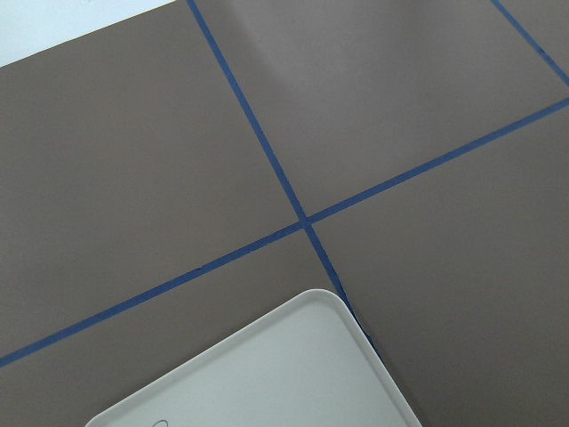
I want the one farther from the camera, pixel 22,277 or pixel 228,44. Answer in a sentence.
Pixel 228,44 is more distant.
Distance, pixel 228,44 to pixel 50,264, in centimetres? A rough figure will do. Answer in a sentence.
I'd say 37 cm.
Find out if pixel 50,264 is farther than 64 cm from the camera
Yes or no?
no
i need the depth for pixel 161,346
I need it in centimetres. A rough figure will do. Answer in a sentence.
The depth is 45 cm.
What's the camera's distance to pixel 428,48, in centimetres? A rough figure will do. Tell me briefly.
Roughly 57 cm.
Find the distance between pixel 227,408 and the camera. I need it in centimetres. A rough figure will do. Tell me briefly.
42 cm from the camera.
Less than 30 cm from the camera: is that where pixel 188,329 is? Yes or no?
no
